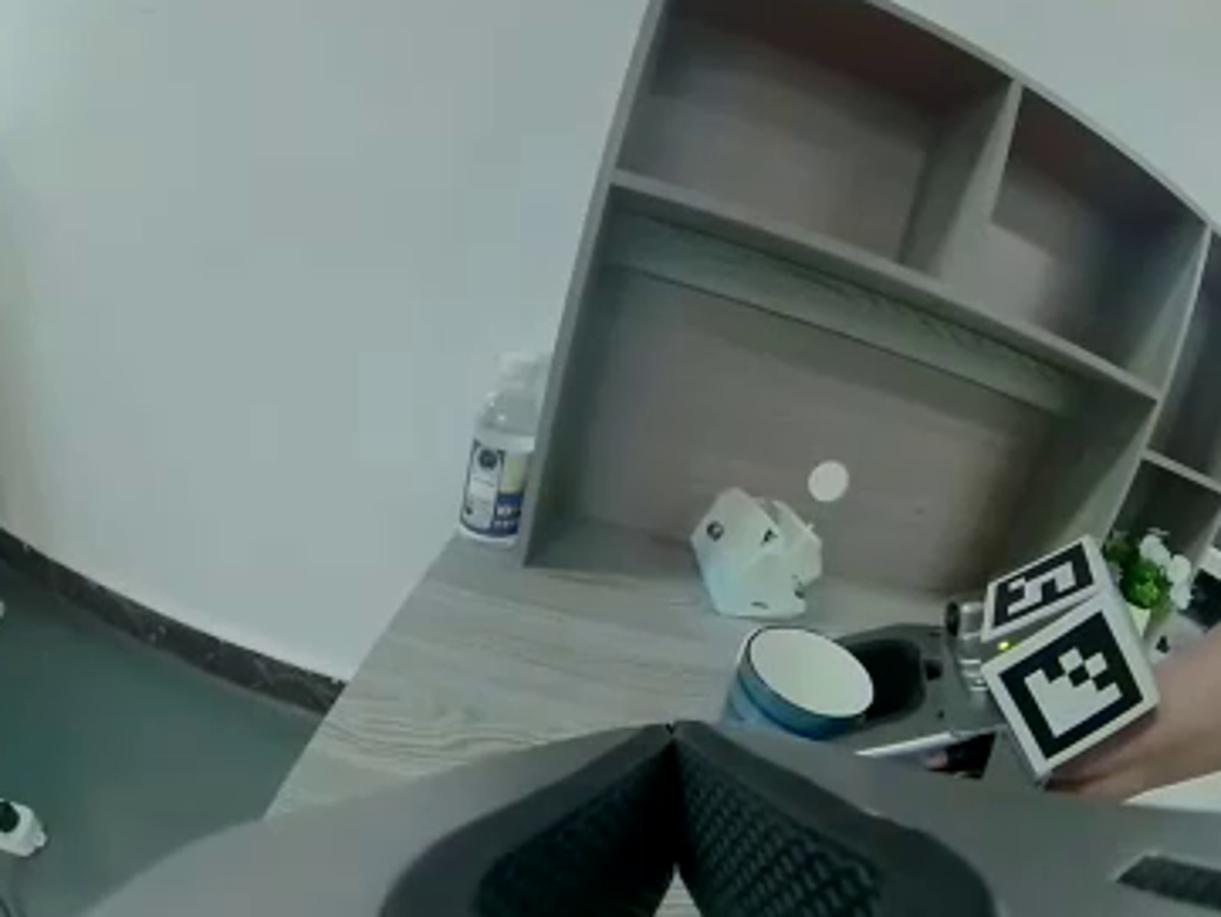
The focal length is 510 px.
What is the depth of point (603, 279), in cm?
50.7
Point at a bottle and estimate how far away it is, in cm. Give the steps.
Location: (502, 468)
Opposite edges: (487, 543), (514, 362)
Size in pixels = sqrt((514 - 487)^2 + (543 - 362)^2) = 183 px
Real size ≈ 16.9 cm
Depth = focal length * real size / size in pixels = 510 * 16.9 / 183 = 47.1 cm
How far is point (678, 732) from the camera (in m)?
0.101
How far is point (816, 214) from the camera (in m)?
0.506
